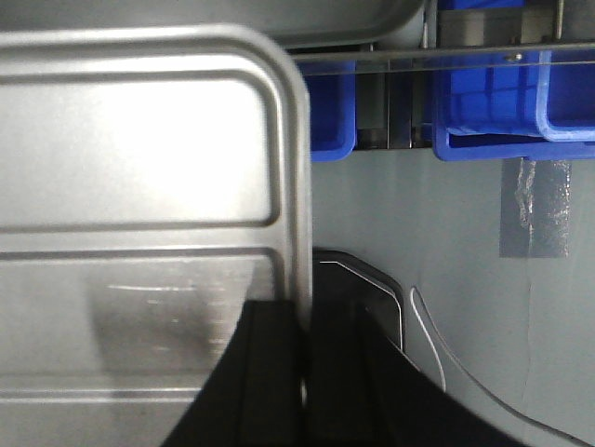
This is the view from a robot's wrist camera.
Input: How far does the spot at pixel (389, 259) lie from the point of view of this shot? [millimetres] Return JSON.
Output: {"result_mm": 1019}
Input: How far into the scene is the spot at pixel (261, 65), counting from the camera? [millimetres] Return JSON.
Output: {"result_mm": 115}
Input: What's the camera depth reading for the spot at pixel (295, 209)? [millimetres] Return JSON.
Output: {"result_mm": 122}
Input: i need the depth for the spot at pixel (37, 292)
[millimetres] Return JSON.
Output: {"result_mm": 130}
